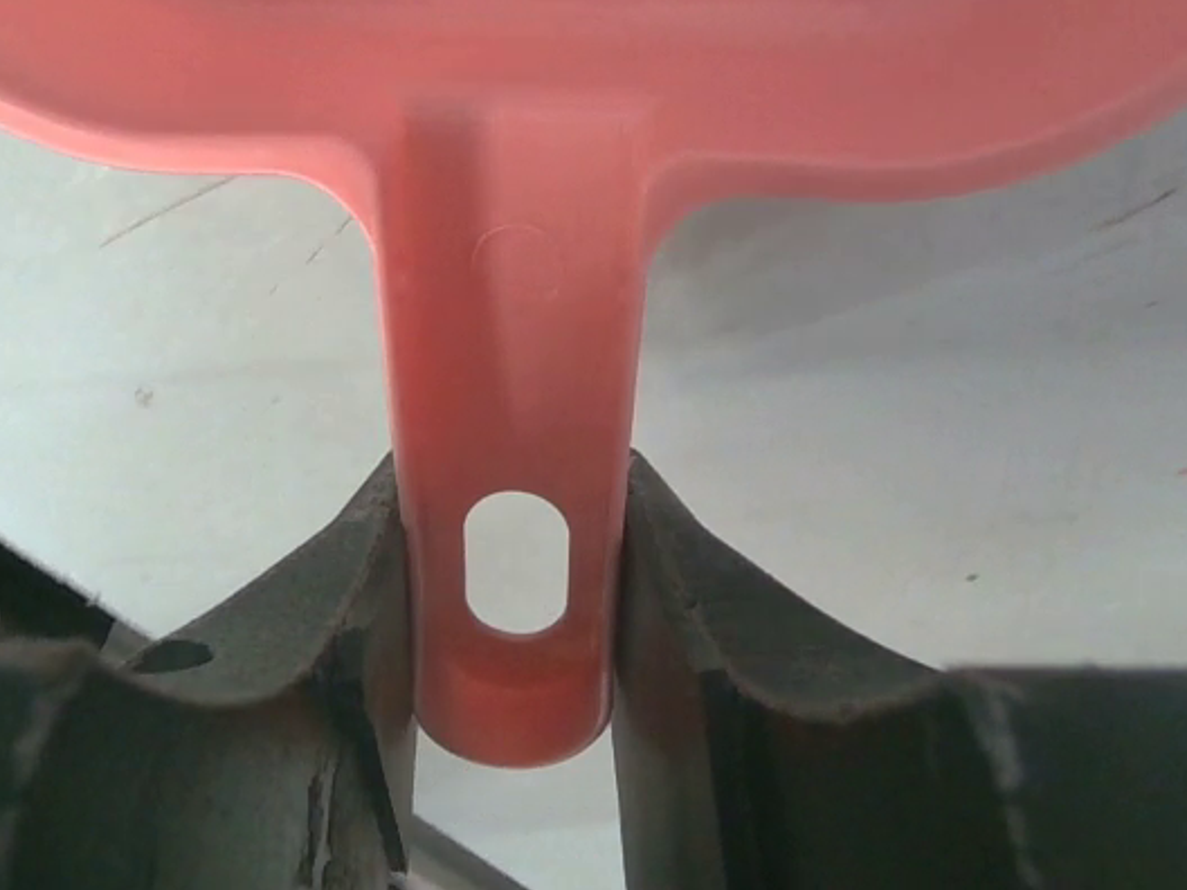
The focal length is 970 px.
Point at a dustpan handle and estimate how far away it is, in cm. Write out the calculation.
Location: (511, 259)
Edge pixels: (395, 436), (629, 430)
Size in pixels = sqrt((629 - 395)**2 + (436 - 430)**2) = 234 px
Actual size ~ 2.5 cm
Depth = focal length * actual size / size in pixels = 970 * 2.5 / 234 = 10.4 cm
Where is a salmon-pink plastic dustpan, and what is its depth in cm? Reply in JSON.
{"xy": [551, 28], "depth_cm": 10.7}
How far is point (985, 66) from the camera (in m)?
0.094
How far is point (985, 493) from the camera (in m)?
0.172
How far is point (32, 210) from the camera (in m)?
0.154
